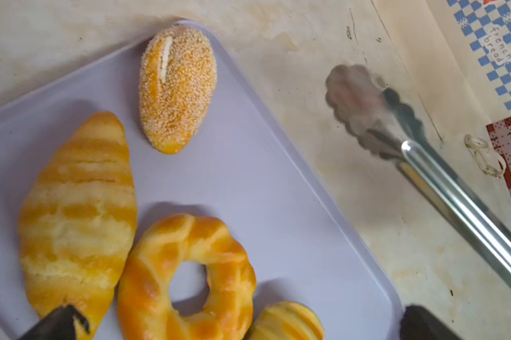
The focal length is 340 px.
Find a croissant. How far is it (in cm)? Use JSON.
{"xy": [77, 219], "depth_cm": 19.8}
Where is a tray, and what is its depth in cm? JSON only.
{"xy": [239, 177], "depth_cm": 32.5}
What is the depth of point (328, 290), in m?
0.338
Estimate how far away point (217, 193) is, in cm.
30.6
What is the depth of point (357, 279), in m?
0.363
